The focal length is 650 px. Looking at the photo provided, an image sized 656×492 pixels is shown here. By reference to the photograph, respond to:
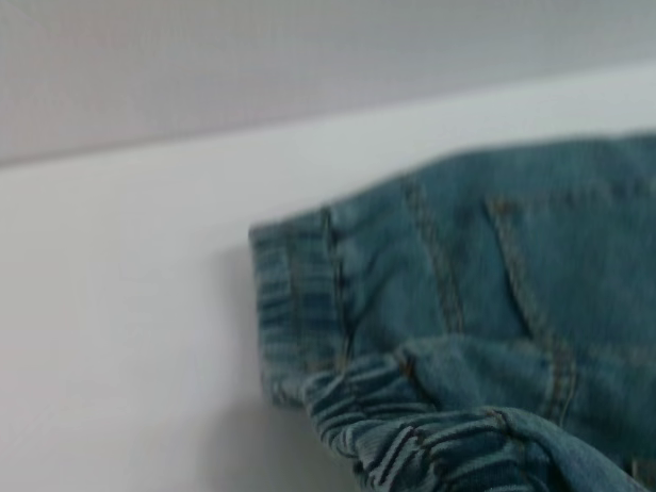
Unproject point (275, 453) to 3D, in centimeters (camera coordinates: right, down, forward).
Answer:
(-2.7, 10.5, 32.9)

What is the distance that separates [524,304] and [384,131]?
166 mm

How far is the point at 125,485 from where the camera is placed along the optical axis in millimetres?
321

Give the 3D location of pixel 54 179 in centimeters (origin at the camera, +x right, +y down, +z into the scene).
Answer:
(-18.1, -4.4, 43.3)

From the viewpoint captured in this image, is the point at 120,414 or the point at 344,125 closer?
the point at 120,414

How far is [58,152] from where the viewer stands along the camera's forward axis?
1.420 ft

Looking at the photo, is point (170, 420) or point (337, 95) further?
point (337, 95)

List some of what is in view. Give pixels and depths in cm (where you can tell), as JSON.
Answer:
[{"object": "shorts", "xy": [300, 310], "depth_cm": 35.2}, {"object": "table", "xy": [119, 310], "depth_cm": 37.7}, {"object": "band", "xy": [416, 448]}]

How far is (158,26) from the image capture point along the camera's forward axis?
14.40 inches

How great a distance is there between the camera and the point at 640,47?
45.9 cm

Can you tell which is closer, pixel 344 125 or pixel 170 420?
pixel 170 420

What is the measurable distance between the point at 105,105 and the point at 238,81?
83 mm

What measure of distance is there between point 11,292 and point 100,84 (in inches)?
5.29

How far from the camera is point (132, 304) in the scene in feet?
1.246

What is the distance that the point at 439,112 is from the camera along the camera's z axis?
1.517ft

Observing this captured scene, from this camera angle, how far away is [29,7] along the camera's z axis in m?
0.339

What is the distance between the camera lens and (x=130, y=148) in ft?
1.458

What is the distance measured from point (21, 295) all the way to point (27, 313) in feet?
0.045
